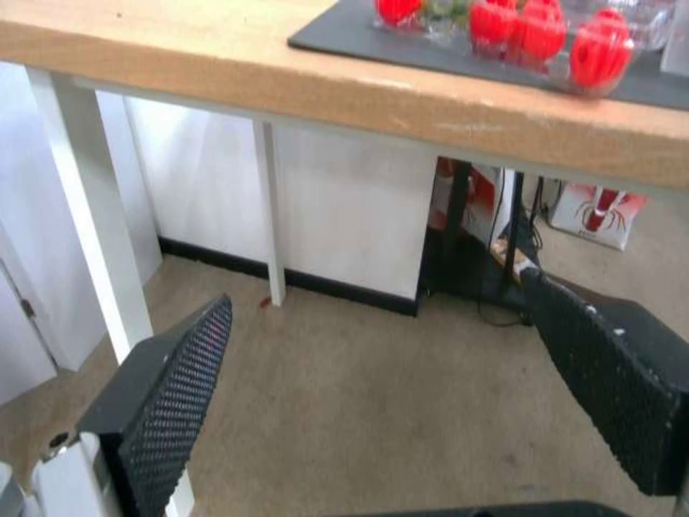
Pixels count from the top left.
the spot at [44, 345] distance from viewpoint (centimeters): 86.0
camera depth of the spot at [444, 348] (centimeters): 101.8
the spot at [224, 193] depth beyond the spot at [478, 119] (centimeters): 86.3
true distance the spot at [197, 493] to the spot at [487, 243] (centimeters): 98.8
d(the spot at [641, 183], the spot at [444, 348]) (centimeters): 87.6
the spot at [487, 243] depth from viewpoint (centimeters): 116.0
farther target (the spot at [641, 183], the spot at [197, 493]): spot at [197, 493]
